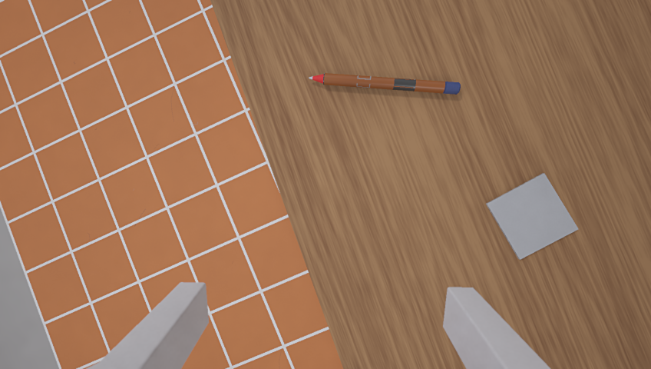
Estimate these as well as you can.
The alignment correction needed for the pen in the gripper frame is 5 centimetres right and 9 centimetres up.
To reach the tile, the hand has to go right.
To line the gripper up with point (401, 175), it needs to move 6 centimetres right.
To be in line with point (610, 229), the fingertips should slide 21 centimetres right.
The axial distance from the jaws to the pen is 14 centimetres.
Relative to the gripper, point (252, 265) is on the left.
